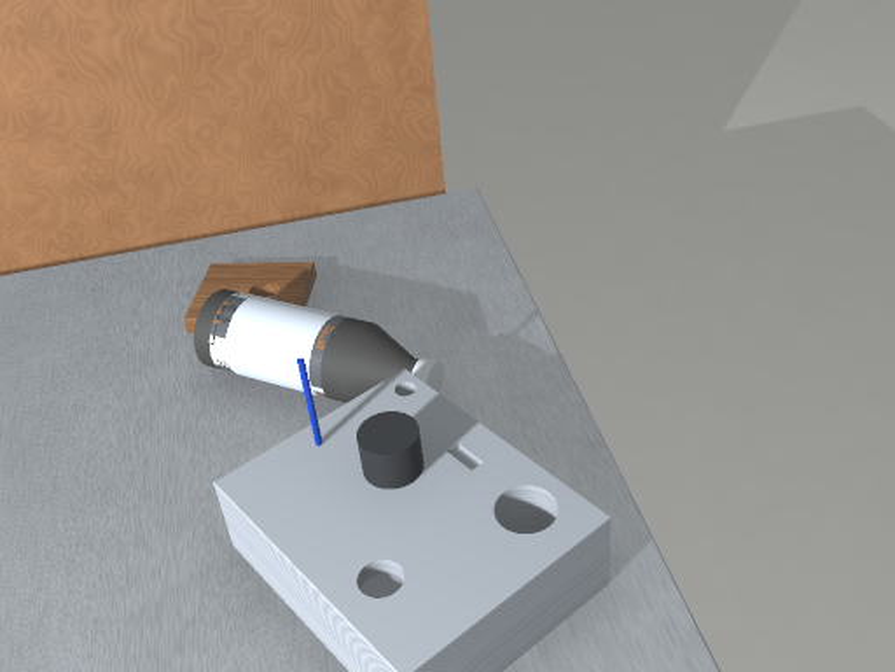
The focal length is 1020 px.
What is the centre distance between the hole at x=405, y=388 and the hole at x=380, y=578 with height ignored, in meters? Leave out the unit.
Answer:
0.159
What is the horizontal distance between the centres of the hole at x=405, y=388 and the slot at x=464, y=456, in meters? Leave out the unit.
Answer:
0.079
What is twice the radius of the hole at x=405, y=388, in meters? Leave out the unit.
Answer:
0.015
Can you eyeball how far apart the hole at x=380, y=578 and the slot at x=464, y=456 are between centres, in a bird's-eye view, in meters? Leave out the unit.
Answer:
0.103
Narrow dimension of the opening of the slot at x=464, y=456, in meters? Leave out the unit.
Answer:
0.010
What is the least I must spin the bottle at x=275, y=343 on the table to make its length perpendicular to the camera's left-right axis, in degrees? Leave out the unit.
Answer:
61
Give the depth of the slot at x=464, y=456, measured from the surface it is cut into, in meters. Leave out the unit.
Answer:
0.004
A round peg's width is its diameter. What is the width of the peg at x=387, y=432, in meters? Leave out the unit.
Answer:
0.038
